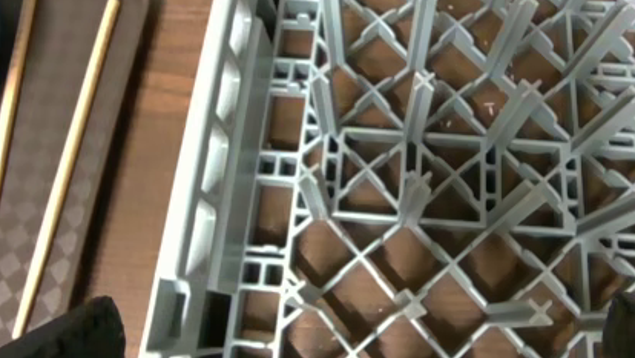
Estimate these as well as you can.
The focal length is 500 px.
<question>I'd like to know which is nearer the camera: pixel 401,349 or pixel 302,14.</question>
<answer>pixel 401,349</answer>
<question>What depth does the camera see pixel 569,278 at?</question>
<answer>28.7 centimeters</answer>
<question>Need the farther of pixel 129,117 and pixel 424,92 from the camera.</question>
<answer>pixel 129,117</answer>
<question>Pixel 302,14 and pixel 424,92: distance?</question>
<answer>14.9 centimeters</answer>
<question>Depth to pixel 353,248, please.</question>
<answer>29.4 centimeters</answer>
